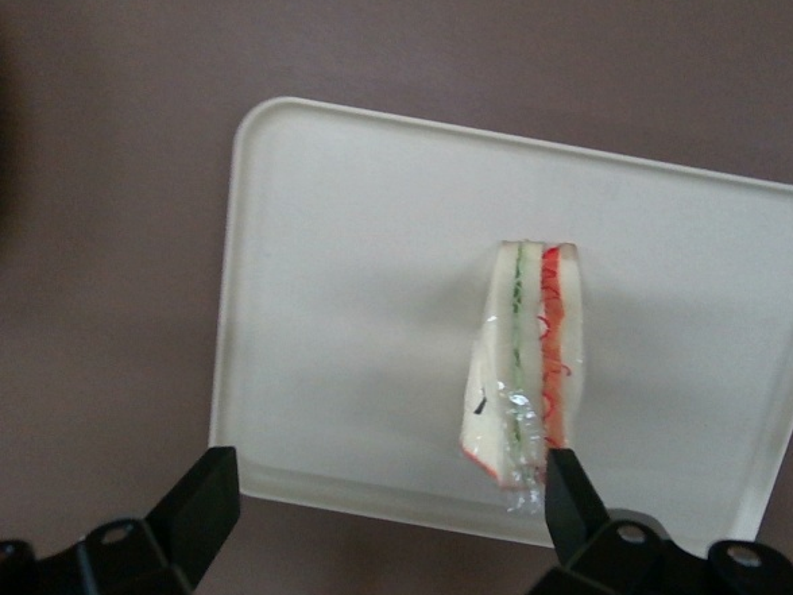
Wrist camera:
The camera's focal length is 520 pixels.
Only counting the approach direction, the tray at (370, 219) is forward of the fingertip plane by 17.6 cm.
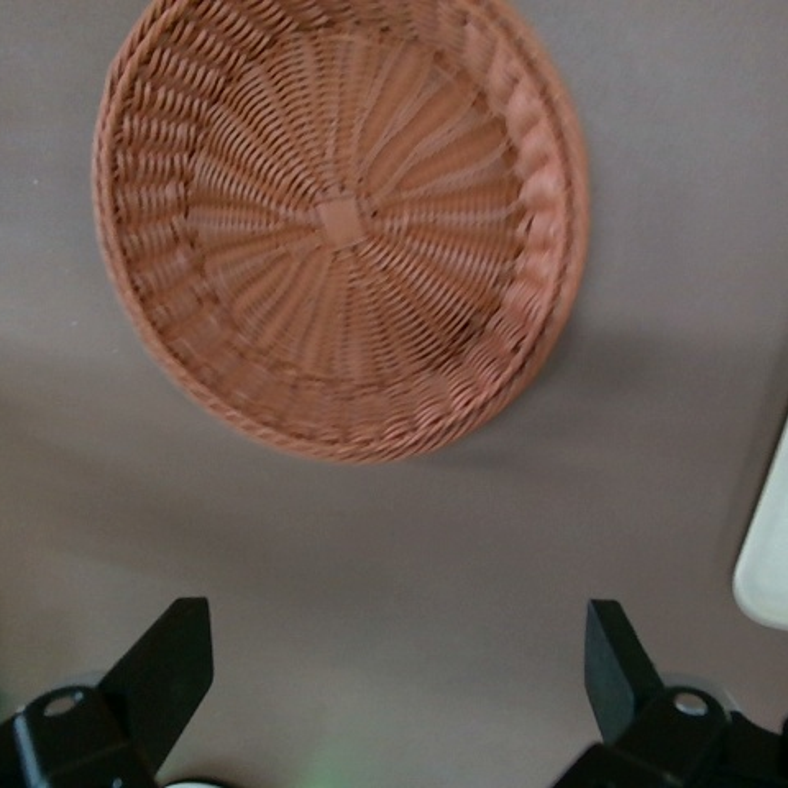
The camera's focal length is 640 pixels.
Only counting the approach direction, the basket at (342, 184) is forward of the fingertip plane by 25.9 cm.
